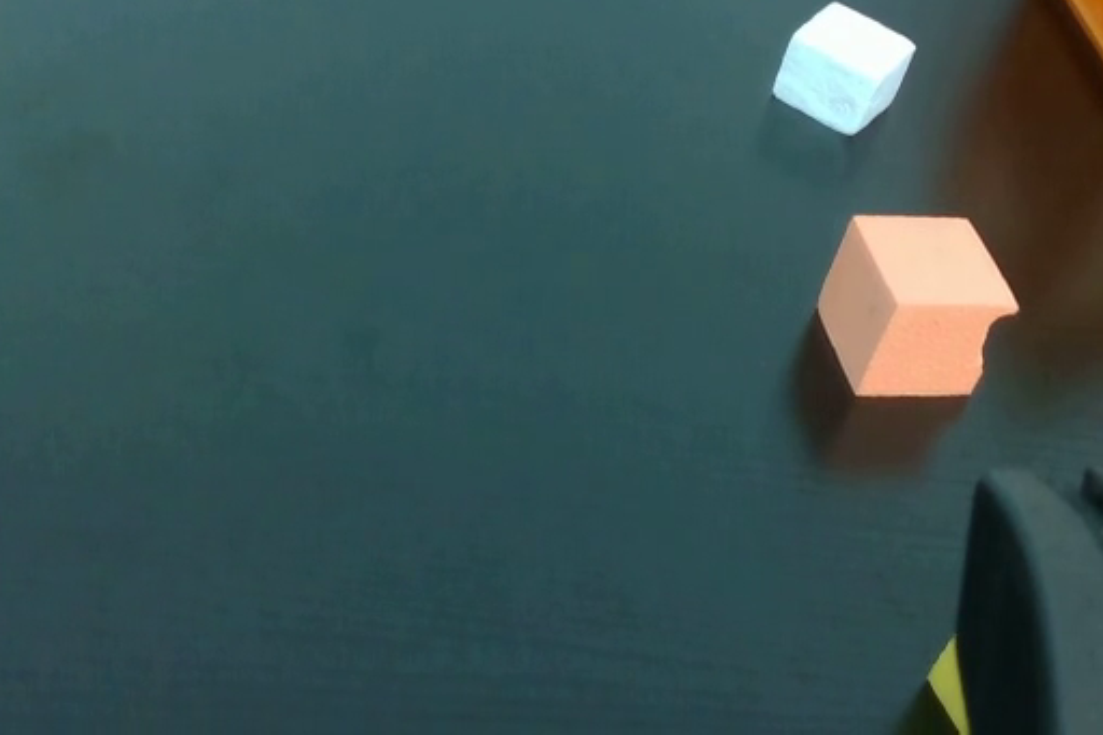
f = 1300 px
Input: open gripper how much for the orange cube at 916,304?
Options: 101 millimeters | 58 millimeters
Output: 58 millimeters
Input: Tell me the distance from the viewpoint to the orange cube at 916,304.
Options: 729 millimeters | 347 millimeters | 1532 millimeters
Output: 347 millimeters
